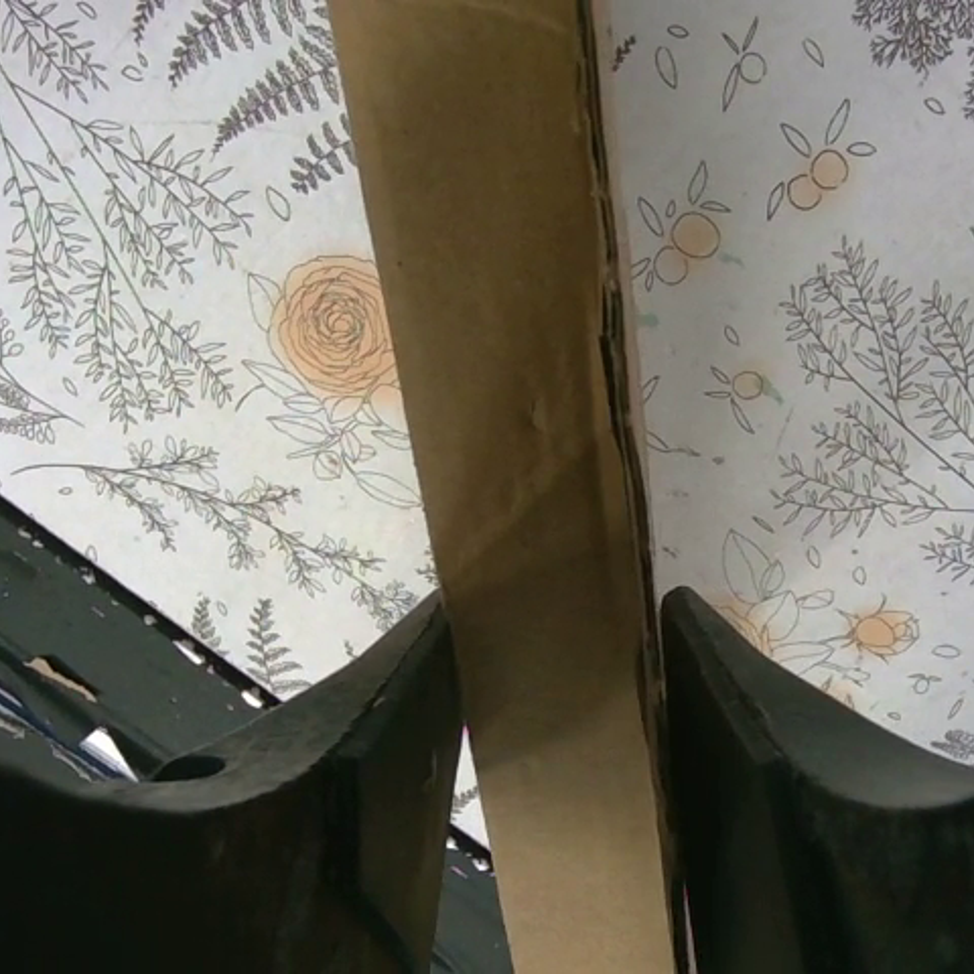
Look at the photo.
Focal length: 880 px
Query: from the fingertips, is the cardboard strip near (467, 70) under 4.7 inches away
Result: Yes
